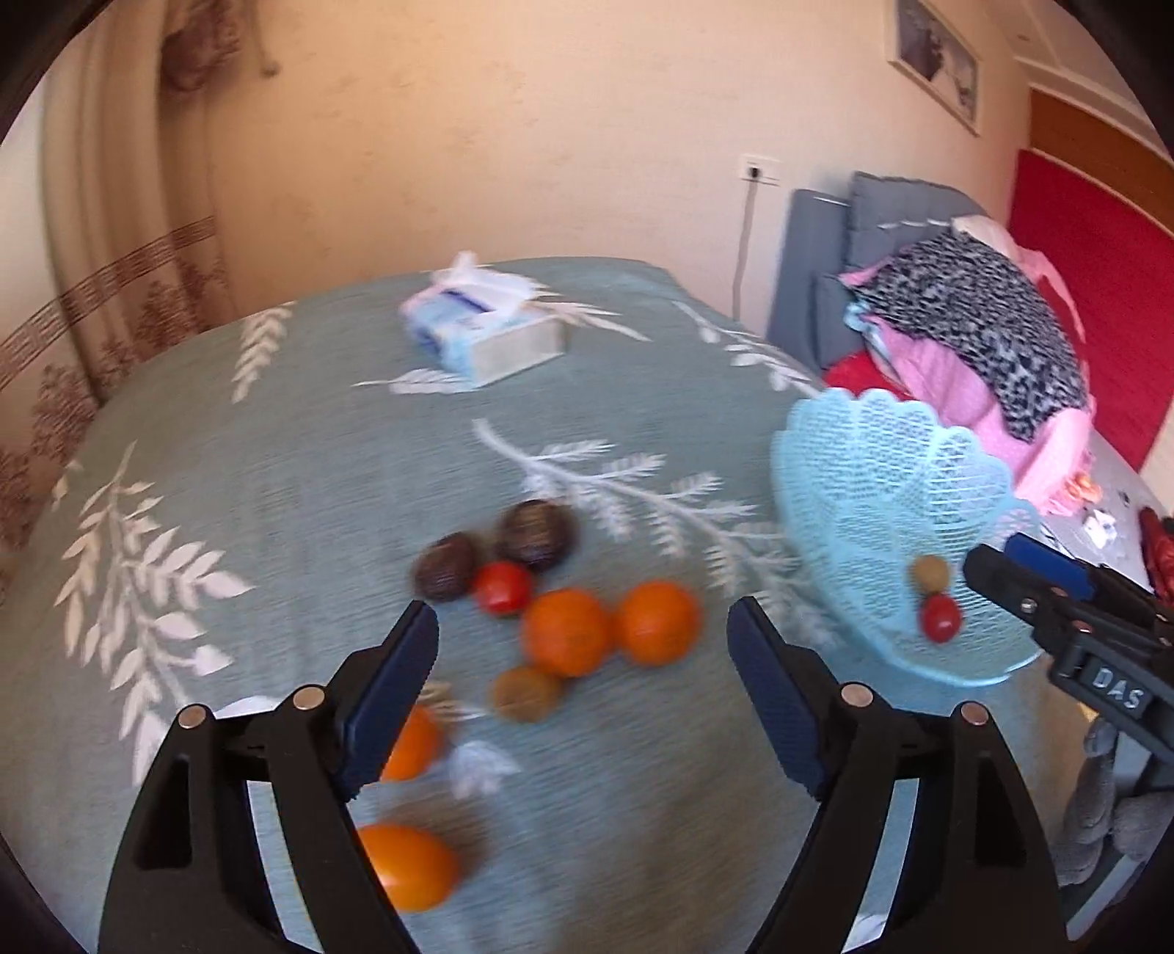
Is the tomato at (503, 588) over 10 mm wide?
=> Yes.
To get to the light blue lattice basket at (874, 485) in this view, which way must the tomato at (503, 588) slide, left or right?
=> Right.
